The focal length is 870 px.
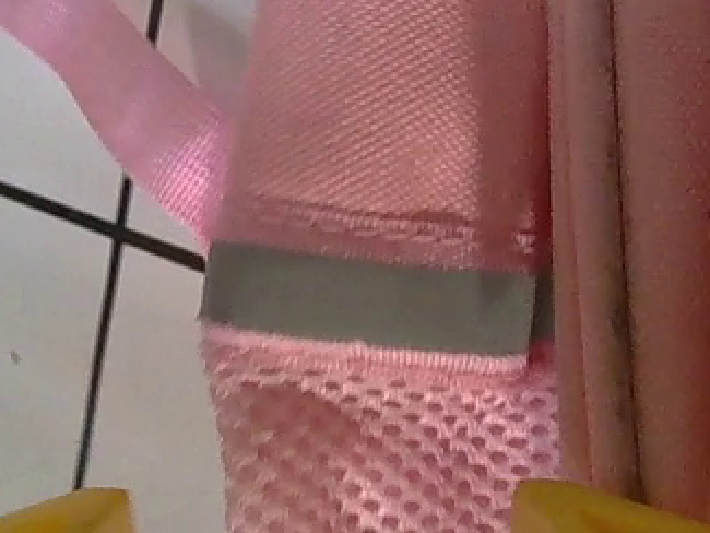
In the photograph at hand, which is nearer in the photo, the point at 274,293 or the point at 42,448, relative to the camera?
the point at 274,293

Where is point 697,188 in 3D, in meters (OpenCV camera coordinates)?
(0.042, -0.010, 0.108)

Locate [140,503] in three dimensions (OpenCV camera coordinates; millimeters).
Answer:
(-53, 58, 214)

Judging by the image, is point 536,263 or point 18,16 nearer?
point 536,263

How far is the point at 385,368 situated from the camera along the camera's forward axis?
12.8 centimetres

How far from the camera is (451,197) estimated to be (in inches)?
4.99

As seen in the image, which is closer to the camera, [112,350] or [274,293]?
[274,293]

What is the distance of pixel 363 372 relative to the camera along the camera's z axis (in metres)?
0.128

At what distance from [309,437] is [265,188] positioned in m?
0.038

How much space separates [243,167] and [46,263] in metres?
0.113

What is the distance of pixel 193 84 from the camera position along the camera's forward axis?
19.3 cm

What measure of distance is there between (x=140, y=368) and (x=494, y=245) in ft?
0.377

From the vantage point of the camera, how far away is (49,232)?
225mm

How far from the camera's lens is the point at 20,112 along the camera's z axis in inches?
9.01

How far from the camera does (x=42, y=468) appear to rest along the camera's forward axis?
23.2 cm

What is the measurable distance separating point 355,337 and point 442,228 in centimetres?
2.0

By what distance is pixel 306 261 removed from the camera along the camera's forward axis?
0.424 ft

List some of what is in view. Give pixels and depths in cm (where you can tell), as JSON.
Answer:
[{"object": "mesh side pocket", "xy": [368, 529]}, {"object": "loose pink strap", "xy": [97, 84], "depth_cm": 20.5}]
